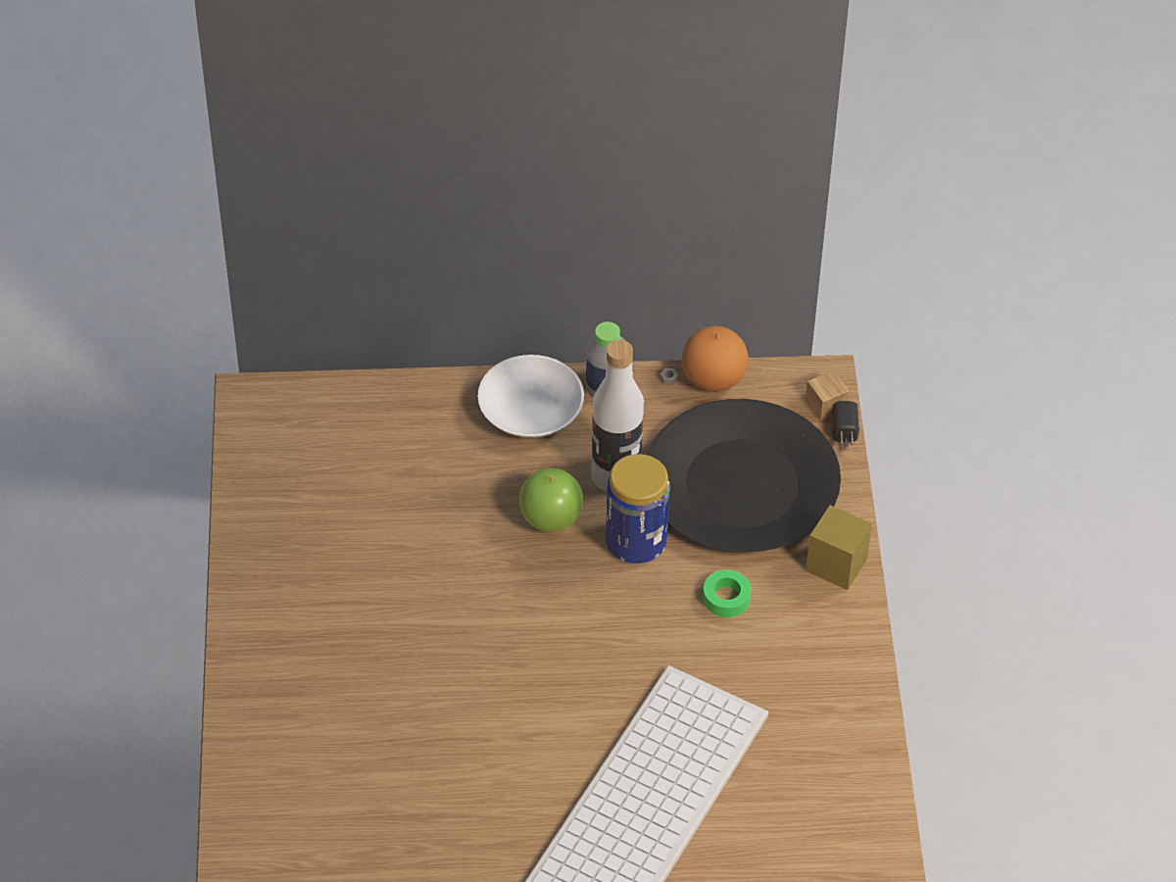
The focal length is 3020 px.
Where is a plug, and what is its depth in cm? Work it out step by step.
Location: (845, 422)
Edges: (845, 401), (845, 450)
Size in pixels = 450 - 401 = 49 px
True size ≈ 6.1 cm
Depth = focal length · true size / size in pixels = 3020 · 6.1 / 49 = 376.0 cm
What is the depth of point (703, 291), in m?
4.221
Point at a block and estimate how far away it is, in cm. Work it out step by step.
Location: (838, 547)
Edges: (824, 578), (852, 516)
Size in pixels = √((852 - 824)² + (578 - 516)²) = 68 px
True size ≈ 8.3 cm
Depth = focal length · true size / size in pixels = 3020 · 8.3 / 68 = 368.6 cm
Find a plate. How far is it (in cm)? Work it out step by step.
Location: (746, 474)
Edges: (669, 498), (831, 446)
Size in pixels = √((831 - 669)² + (498 - 446)²) = 170 px
True size ≈ 21.1 cm
Depth = focal length · true size / size in pixels = 3020 · 21.1 / 170 = 374.8 cm
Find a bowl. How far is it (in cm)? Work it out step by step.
Location: (530, 396)
Edges: (478, 396), (583, 396)
Size in pixels = 583 - 478 = 105 px
True size ≈ 12.9 cm
Depth = focal length · true size / size in pixels = 3020 · 12.9 / 105 = 371.0 cm
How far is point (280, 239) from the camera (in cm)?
409.6
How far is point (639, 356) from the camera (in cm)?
432.2
